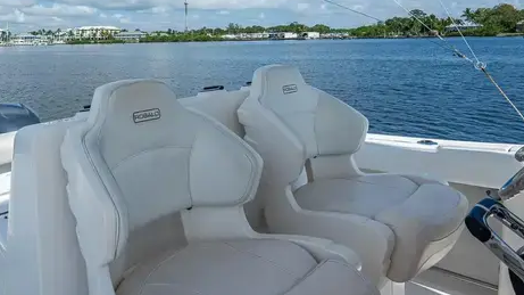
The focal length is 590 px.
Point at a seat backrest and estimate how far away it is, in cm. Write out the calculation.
Location: (148, 164)
Edge pixels: (71, 182), (246, 144)
Size in the image = √((246 − 71)² + (182 − 144)²) = 179 px
Actual size ≈ 45.3 cm
Depth = focal length × actual size / size in the image = 590 × 45.3 / 179 = 149.3 cm
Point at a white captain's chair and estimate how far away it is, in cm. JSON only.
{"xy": [205, 281], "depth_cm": 134.2}
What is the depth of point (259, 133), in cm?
203.6
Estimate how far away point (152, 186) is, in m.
1.498
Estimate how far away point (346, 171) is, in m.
2.362
